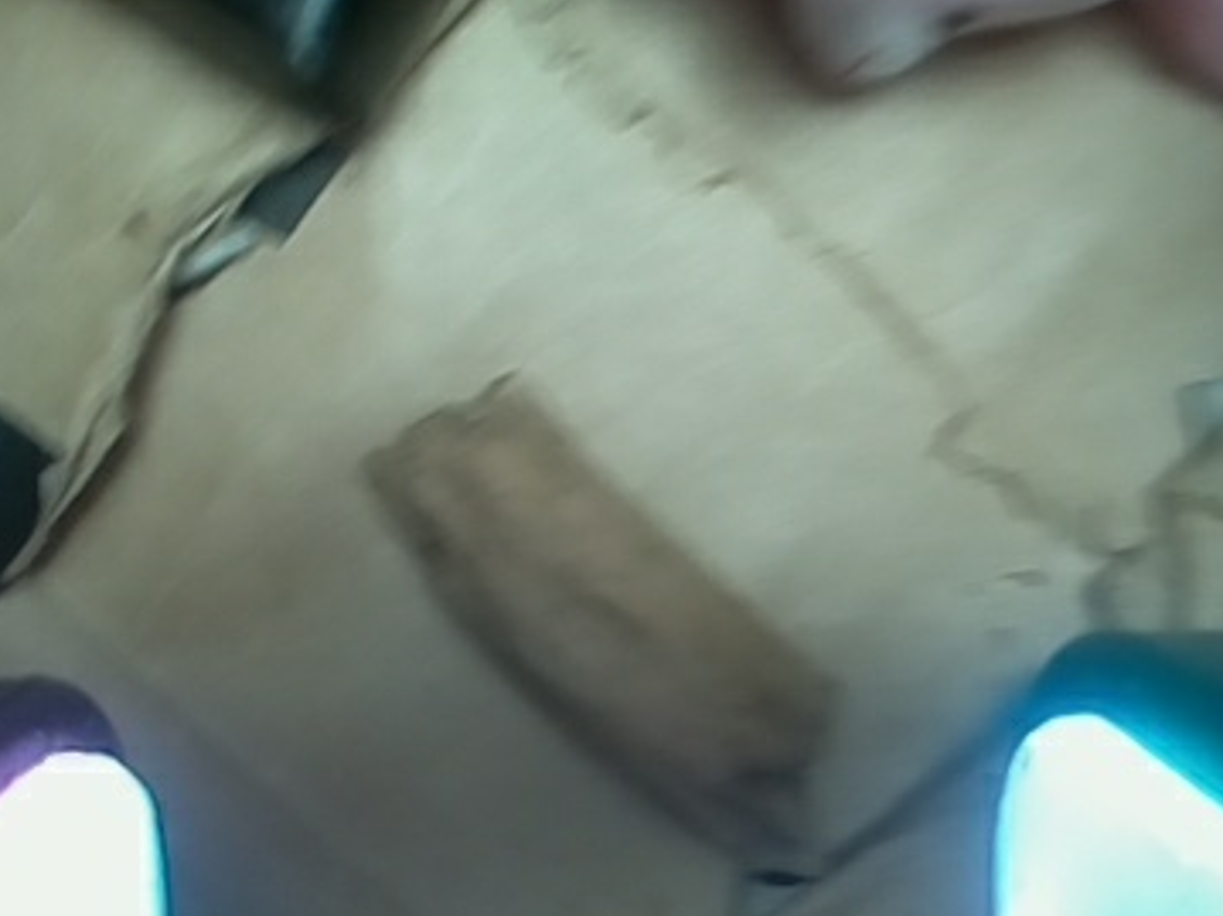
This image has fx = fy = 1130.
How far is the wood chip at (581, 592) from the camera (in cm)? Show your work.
Physical size ≈ 6.3 cm
Edge pixels: (405, 426), (806, 805)
Apparent size = √((806 − 405)² + (805 − 426)²) = 552 px
Depth = focal length × physical size ÷ apparent size = 1130 × 6.3 ÷ 552 = 12.9 cm
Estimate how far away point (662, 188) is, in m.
0.134
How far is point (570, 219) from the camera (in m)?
0.134
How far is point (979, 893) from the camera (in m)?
0.128
